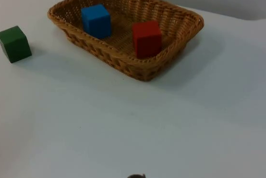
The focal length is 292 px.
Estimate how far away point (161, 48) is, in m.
0.61
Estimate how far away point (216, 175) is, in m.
0.42
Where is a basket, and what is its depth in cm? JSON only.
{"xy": [117, 57], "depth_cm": 52.2}
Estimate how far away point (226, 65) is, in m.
0.58
